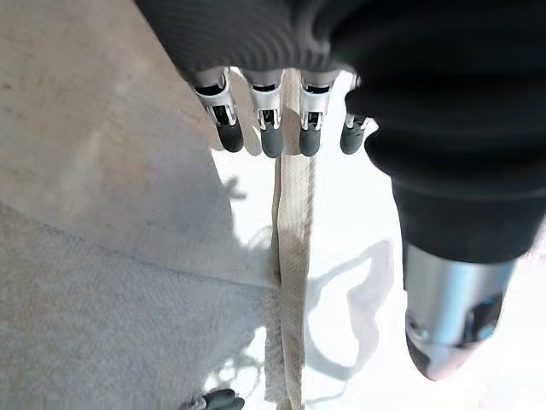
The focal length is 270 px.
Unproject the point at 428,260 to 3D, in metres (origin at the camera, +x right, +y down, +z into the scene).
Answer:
(0.042, 0.011, 0.075)

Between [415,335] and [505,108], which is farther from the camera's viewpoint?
[415,335]

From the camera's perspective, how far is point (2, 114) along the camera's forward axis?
0.15m

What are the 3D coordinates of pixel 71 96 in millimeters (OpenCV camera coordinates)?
(-127, -76, 163)

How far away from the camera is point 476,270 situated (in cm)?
6.9

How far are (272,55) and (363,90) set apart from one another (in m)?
0.03

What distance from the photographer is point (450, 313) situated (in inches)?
3.09

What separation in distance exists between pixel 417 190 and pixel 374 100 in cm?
2.4

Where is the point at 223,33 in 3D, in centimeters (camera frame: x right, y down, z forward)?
(-1.4, -4.5, 6.5)

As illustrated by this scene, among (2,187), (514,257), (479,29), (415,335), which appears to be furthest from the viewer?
(2,187)

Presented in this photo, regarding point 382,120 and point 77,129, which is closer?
point 382,120

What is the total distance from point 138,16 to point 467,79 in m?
0.21

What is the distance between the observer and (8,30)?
0.491 feet

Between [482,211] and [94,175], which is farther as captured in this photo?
[94,175]

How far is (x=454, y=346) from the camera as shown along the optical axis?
85mm

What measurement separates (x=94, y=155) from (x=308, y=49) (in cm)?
16.2

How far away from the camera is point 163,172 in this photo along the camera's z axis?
0.609ft

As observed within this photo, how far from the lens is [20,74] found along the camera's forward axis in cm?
15.3

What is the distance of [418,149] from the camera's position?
0.06 metres

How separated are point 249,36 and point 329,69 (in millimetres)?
21

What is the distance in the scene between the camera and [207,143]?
19.8 centimetres

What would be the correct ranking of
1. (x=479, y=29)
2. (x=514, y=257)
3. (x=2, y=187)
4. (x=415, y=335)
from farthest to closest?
(x=2, y=187) → (x=415, y=335) → (x=514, y=257) → (x=479, y=29)
